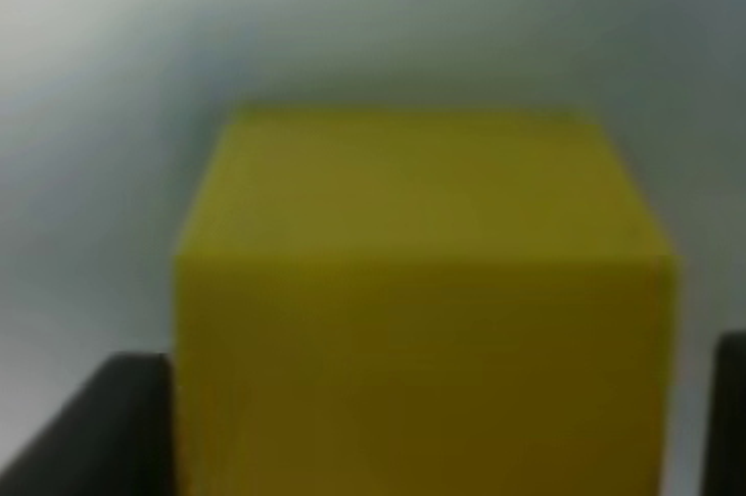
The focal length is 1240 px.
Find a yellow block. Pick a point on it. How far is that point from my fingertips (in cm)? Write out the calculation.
Where the fingertips would meet: pixel (418, 403), depth: about 12.0 cm
Yellow block: pixel (422, 296), depth: about 10.0 cm
Forward = object depth - fingertip depth = 10.0 - 12.0 = -2.0 cm
Right of the fingertips: about 0.0 cm
Down from the fingertips: about -1.3 cm
Straight-line distance = sqrt(forward^2 + right^2 + down^2) = sqrt((-2.0)^2 + 0.0^2 + (-1.3)^2) = 2.4 cm
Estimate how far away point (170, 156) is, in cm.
13.0
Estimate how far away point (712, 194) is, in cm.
13.4
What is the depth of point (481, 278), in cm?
10.0
